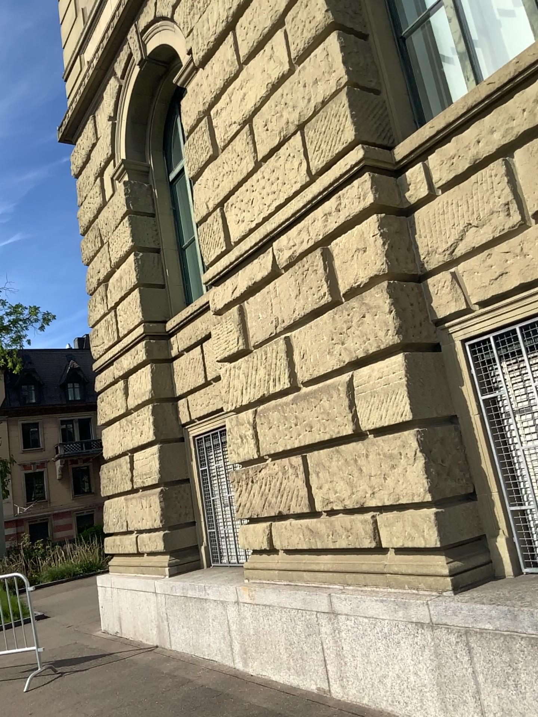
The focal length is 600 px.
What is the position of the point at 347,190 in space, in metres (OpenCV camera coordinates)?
(0.61, -1.22, 4.54)

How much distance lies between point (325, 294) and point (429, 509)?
5.74ft

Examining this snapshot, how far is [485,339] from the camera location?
3.88 metres

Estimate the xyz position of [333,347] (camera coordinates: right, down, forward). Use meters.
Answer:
(0.49, -0.03, 4.47)

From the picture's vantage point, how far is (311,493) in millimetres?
4633

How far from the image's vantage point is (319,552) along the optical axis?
455 centimetres

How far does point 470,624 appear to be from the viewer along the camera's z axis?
336cm

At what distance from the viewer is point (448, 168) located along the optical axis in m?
4.02

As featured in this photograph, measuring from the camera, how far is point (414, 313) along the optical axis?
404 centimetres

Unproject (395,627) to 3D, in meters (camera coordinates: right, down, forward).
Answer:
(0.80, 1.74, 3.77)

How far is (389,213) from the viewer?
14.1 feet

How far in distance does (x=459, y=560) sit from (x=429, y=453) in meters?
0.66

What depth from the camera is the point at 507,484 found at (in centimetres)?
384

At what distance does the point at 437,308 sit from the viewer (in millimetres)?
4125

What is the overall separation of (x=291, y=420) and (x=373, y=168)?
203 centimetres

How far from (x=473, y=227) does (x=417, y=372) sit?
3.30ft

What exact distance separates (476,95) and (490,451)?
90.4 inches
